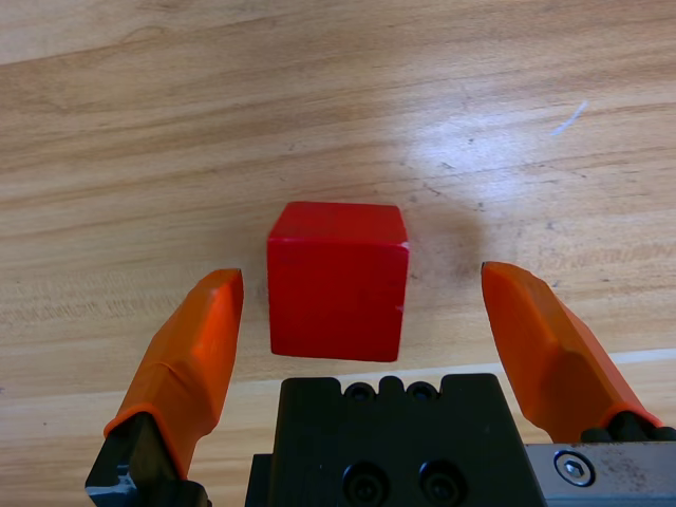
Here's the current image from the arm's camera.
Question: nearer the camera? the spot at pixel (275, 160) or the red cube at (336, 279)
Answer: The red cube at (336, 279), I think.

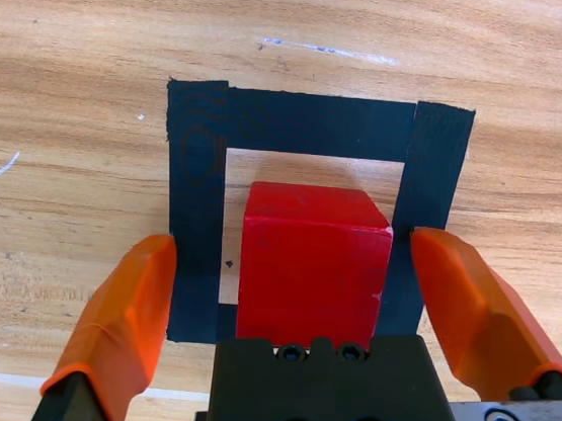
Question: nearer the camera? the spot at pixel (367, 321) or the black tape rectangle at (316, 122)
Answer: The spot at pixel (367, 321), I think.

